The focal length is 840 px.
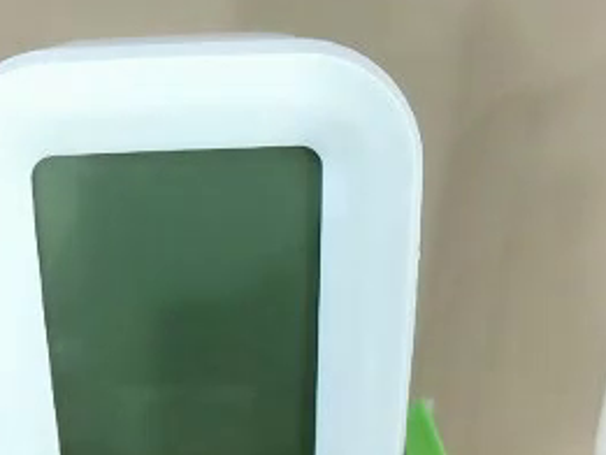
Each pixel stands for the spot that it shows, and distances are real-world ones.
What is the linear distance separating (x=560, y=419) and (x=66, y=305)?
1.524ft

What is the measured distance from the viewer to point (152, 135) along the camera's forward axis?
101 millimetres

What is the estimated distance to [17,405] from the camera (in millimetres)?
109

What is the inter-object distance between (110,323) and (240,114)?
3.2 cm

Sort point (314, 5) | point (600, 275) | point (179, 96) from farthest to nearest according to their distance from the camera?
point (600, 275)
point (314, 5)
point (179, 96)

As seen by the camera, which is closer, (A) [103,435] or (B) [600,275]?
(A) [103,435]

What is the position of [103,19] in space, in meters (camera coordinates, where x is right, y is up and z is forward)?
(-0.110, 0.116, 0.454)

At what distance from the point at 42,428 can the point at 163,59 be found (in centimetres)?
5.3

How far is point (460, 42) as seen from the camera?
47.1cm

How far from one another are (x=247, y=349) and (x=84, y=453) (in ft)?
0.090

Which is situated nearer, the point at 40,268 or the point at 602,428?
the point at 40,268

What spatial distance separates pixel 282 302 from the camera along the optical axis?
11.0 cm

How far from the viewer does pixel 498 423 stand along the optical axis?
511mm

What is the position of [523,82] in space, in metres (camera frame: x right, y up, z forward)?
(0.129, 0.083, 0.477)

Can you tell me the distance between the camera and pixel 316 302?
0.363ft

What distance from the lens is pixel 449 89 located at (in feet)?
1.556

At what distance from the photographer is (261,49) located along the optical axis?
0.102 m

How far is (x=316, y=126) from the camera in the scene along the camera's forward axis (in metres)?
0.104

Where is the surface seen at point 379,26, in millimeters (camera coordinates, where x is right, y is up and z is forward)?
(44, 112, 466)

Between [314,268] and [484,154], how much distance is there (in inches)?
15.33

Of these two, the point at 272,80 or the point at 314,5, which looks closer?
the point at 272,80

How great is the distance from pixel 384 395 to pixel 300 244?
25 mm

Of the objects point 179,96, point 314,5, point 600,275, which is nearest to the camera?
point 179,96
